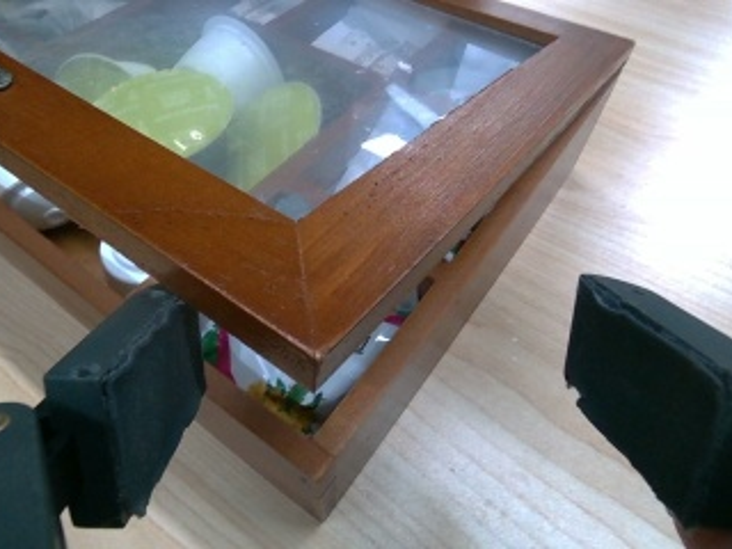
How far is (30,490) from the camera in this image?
49mm

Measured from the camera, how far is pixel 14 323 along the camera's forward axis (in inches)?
7.07

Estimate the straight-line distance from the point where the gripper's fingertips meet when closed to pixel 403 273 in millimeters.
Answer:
26

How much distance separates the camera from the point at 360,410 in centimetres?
11.8

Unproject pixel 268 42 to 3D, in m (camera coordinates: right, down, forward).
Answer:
(-0.039, -0.094, 0.198)

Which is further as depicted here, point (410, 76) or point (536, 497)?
point (410, 76)

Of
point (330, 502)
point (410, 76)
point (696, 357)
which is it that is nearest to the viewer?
point (696, 357)

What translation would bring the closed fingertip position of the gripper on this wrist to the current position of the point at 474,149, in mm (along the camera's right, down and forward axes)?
(23, -38, 13)

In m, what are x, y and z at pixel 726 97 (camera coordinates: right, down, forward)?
(0.199, -0.098, 0.281)

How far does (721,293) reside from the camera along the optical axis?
202 millimetres

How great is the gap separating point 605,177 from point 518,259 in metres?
0.071

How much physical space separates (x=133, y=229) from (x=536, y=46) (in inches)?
6.66

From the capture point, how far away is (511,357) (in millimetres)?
181

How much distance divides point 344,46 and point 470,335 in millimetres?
121

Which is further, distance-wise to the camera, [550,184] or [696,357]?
[550,184]

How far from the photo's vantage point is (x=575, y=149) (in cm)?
20.6

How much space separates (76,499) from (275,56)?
173 millimetres

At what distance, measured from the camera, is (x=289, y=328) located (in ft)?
0.248

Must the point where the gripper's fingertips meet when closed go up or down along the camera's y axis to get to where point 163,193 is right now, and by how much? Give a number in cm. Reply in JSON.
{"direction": "up", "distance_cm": 2.2}

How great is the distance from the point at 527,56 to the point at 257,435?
0.533 feet

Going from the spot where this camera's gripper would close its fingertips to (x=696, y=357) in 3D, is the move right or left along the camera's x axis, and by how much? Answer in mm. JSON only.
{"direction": "right", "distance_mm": 40}

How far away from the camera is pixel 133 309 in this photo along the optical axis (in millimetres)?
77

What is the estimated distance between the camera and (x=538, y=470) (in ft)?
0.521

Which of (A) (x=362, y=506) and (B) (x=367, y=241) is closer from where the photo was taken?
(B) (x=367, y=241)

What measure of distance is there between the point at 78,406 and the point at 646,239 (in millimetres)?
224

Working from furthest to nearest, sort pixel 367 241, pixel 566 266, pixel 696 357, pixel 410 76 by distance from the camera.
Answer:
pixel 566 266 → pixel 410 76 → pixel 367 241 → pixel 696 357

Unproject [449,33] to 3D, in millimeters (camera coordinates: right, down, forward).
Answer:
(33, -96, 198)
